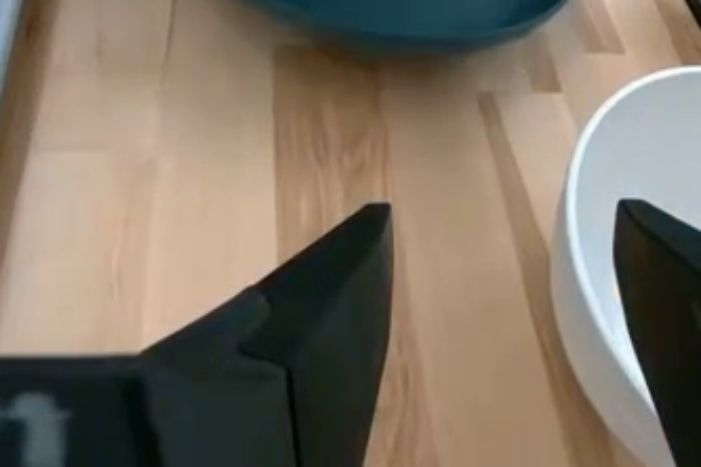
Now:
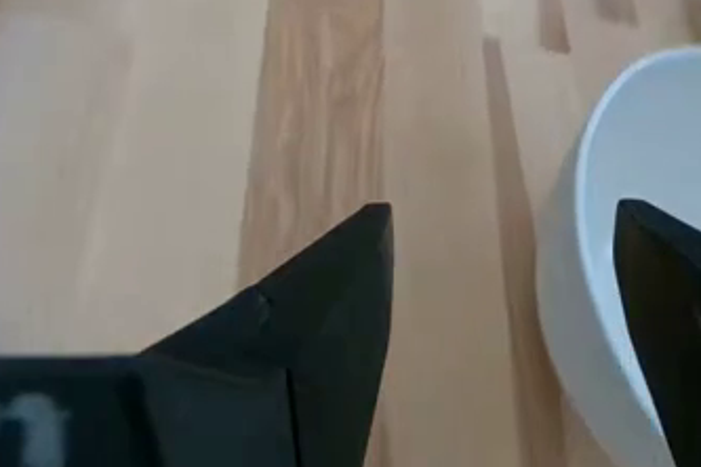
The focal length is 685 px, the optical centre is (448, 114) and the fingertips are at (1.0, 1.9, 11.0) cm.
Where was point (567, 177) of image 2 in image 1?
[562, 200]
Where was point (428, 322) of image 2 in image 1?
[465, 366]
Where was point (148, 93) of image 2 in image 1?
[176, 202]
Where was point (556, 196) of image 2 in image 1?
[558, 224]
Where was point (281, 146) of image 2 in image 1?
[303, 225]
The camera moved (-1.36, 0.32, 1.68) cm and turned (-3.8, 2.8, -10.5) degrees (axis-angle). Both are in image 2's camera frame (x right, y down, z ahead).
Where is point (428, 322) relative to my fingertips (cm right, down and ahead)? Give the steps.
In image 1: (465, 366)
Lens distortion: small
Corrected for the turn = (465, 366) rotated by (3.8, -2.8, 10.5) degrees = (390, 312)
Shift in x = 390 − 428 = -38 px
Pixels from centre = 390 − 448 = -58 px
Depth = (focal length × move right − pixels from centre × move ahead) / shift = (685 × (-1.36) − (-58) × 1.68) / (-38) = (-931.6 − (-97.44)) / (-38) = -834.16 / (-38) = 22.0 cm
Right of the camera = (x − centre x) × depth / focal length = (428 − 448) × 22.0 / 685 = -0.6 cm
Down from the camera = (y − centre y) × depth / focal length = (322 − 114) × 22.0 / 685 = 6.7 cm
From the fingertips = (right, down, depth) − fingertips = (-0.6, 6.7, 22.0) − (1.0, 1.9, 11.0) = (-1.6, 4.8, 11.0) cm
Would the fingertips close on that exact spot? no
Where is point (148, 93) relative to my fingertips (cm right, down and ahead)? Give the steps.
In image 1: (176, 202)
Lens distortion: small
Corrected for the turn = (176, 202) rotated by (3.8, -2.8, 10.5) degrees = (130, 103)
Shift in x = 130 − 148 = -18 px
Pixels from centre = 130 − 448 = -318 px
Depth = (focal length × move right − pixels from centre × move ahead) / shift = (685 × (-1.36) − (-318) × 1.68) / (-18) = (-931.6 − (-534.24)) / (-18) = -397.36 / (-18) = 22.1 cm
Right of the camera = (x − centre x) × depth / focal length = (148 − 448) × 22.1 / 685 = -9.7 cm
Down from the camera = (y − centre y) × depth / focal length = (93 − 114) × 22.1 / 685 = -0.7 cm
From the fingertips = (right, down, depth) − fingertips = (-9.7, -0.7, 22.1) − (1.0, 1.9, 11.0) = (-10.7, -2.6, 11.1) cm
Would the fingertips close on that exact spot? no
